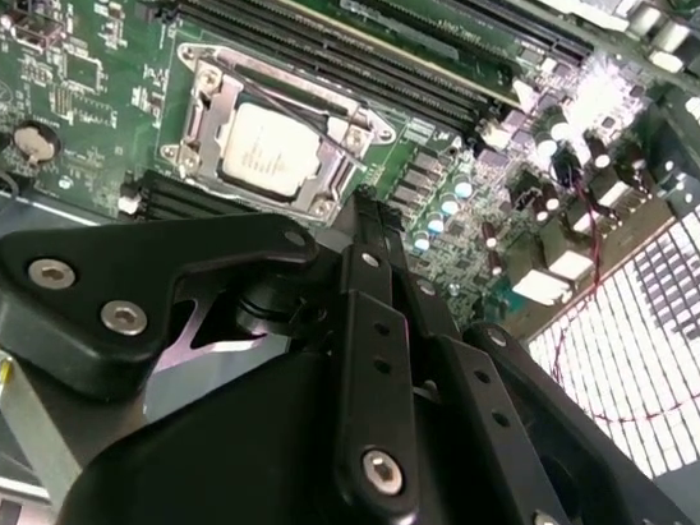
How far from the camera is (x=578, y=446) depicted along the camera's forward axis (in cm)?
9.6

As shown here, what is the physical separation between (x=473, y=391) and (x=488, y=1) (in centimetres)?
15.3

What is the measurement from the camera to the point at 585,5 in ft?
0.412

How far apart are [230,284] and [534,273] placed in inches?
7.38

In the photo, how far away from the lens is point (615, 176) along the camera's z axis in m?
0.228

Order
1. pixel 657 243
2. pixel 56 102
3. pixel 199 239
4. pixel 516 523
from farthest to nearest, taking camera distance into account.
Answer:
pixel 56 102
pixel 657 243
pixel 199 239
pixel 516 523

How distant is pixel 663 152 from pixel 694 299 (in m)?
0.072

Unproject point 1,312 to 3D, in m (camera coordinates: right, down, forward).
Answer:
(-0.047, 0.007, 0.066)

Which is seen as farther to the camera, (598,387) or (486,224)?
(486,224)

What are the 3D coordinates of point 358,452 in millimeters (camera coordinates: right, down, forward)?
(1, 24, 63)

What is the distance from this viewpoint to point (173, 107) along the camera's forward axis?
0.766 ft

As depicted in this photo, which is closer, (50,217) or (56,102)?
(56,102)

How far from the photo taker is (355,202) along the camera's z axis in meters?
0.152

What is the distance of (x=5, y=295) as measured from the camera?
65mm

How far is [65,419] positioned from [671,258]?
0.220m

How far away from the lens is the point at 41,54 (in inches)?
8.65

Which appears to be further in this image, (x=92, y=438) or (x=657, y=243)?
(x=657, y=243)

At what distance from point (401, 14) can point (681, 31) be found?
0.095 metres

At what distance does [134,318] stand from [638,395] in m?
0.197

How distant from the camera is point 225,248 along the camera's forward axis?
97 mm

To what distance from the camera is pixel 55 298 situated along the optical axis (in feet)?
0.222

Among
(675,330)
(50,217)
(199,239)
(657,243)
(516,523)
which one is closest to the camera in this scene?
(516,523)

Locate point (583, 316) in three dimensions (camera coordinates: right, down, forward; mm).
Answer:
(110, 25, 245)
